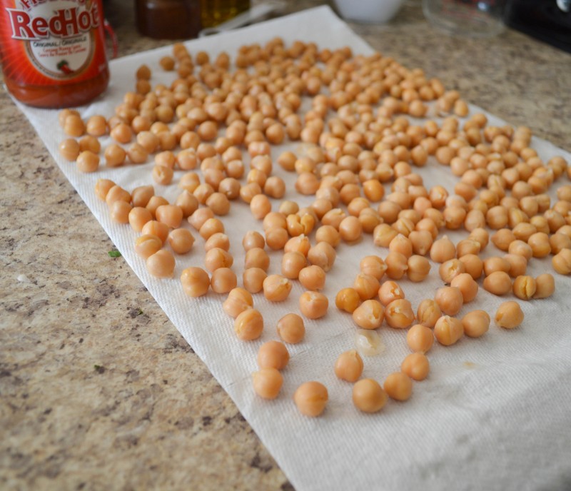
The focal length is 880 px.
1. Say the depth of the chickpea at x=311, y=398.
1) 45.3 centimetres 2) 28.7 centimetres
2
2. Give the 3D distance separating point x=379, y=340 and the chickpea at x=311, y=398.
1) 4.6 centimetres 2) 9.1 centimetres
1
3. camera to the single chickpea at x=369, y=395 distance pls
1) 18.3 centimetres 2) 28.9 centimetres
2
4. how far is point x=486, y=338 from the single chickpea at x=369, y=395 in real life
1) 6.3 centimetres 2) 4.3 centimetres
1
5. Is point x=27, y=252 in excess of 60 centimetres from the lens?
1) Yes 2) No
2
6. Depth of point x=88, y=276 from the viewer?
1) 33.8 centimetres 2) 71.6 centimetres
1
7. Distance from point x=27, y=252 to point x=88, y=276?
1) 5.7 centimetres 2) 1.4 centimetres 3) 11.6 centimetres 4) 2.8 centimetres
4
